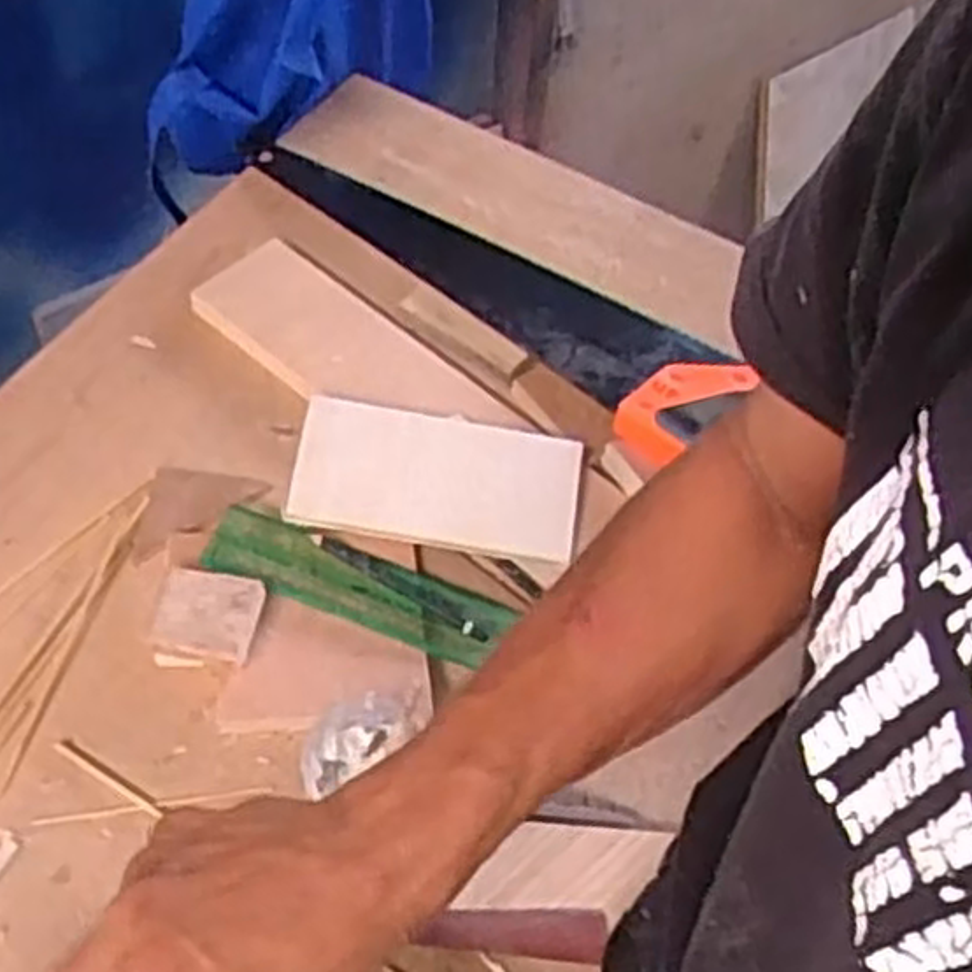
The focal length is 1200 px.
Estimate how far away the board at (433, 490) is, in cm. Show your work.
Opposite edges: (295, 456), (578, 505)
Real span ≈ 17.6 cm
Span in the image = sqrt((578 - 295)^2 + (505 - 456)^2) = 287 px
Depth = focal length * real span / span in the image = 1200 * 17.6 / 287 = 73.6 cm
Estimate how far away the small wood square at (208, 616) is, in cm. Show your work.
Opposite edges: (157, 606), (258, 627)
Real span ≈ 5.8 cm
Span in the image = sqrt((258 - 157)^2 + (627 - 606)^2) = 103 px
Depth = focal length * real span / span in the image = 1200 * 5.8 / 103 = 67.6 cm
